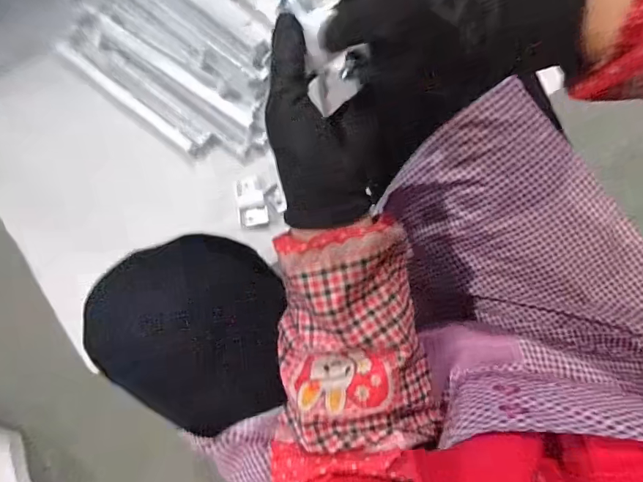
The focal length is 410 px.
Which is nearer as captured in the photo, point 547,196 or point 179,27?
point 547,196

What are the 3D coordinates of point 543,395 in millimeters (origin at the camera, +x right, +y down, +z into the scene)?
(122, 85, 225)

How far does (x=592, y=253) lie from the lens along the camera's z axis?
363 millimetres

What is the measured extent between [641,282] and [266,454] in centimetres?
35.4

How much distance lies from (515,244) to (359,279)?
182 mm

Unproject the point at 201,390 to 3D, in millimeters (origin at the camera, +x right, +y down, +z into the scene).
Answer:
(-118, 146, 401)

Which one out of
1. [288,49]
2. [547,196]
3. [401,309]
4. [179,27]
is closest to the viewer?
[288,49]

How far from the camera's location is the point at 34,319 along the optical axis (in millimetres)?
1030

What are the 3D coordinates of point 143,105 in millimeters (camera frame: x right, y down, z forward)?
(-334, -253, 767)

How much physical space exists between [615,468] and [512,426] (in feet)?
0.130

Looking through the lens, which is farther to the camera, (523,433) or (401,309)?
(401,309)

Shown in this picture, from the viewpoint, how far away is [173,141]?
73.4cm

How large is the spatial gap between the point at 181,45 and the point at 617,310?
780 millimetres

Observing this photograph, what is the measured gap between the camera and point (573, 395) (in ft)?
0.732

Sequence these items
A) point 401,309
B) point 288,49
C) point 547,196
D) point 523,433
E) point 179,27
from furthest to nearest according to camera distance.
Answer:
point 179,27, point 547,196, point 401,309, point 288,49, point 523,433

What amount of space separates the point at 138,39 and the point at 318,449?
77.9 cm

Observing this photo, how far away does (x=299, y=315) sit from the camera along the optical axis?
0.294 metres

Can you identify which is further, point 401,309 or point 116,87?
point 116,87

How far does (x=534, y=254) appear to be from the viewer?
1.207ft

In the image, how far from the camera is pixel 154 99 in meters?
0.766

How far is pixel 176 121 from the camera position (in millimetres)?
760

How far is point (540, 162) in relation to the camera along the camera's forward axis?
34.1 centimetres

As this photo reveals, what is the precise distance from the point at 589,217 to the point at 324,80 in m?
0.260
